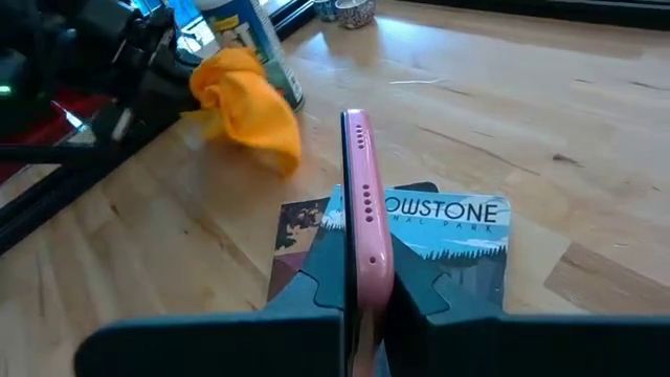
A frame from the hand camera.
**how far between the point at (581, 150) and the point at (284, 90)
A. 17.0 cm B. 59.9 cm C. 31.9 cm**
C.

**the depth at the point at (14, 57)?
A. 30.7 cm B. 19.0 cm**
A.

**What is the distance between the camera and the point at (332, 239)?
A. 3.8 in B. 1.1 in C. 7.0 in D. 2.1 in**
A.

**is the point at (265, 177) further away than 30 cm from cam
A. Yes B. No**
A.

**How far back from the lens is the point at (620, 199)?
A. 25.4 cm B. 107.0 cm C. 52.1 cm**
A.

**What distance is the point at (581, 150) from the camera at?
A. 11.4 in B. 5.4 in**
A.

